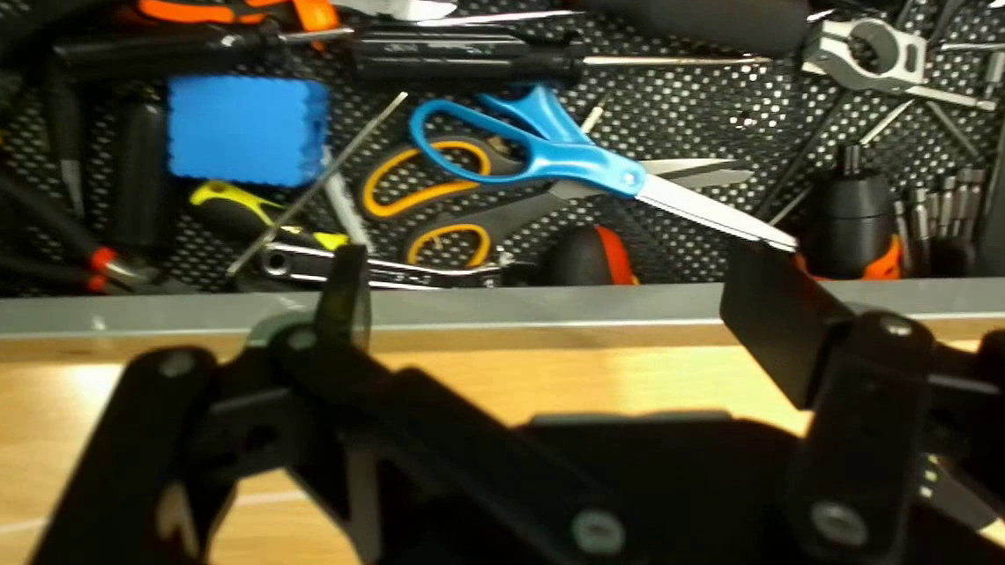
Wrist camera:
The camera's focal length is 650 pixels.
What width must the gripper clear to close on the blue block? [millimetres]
49 mm
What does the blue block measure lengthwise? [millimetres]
71 mm
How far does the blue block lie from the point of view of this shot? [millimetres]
292 mm
